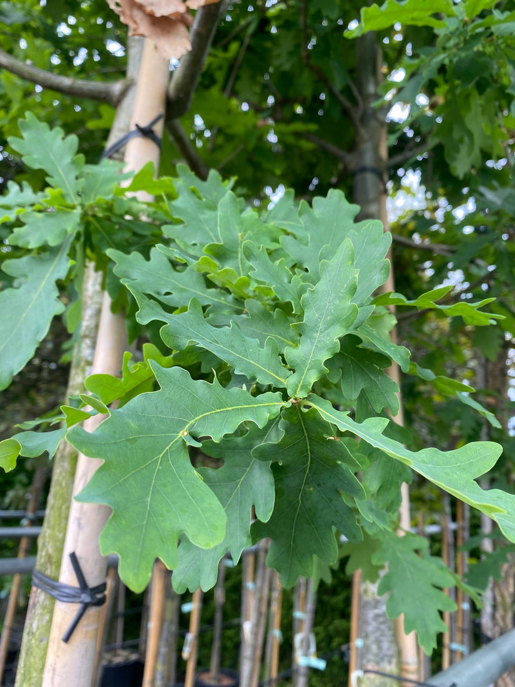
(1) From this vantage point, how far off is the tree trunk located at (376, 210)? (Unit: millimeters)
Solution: 1264 millimeters
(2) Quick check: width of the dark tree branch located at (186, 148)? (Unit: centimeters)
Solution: 2.3 centimeters
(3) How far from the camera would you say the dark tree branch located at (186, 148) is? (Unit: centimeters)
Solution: 112.1 centimeters
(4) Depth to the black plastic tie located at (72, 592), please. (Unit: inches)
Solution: 29.9 inches
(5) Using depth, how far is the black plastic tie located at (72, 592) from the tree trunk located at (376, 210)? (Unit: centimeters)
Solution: 84.9 centimeters
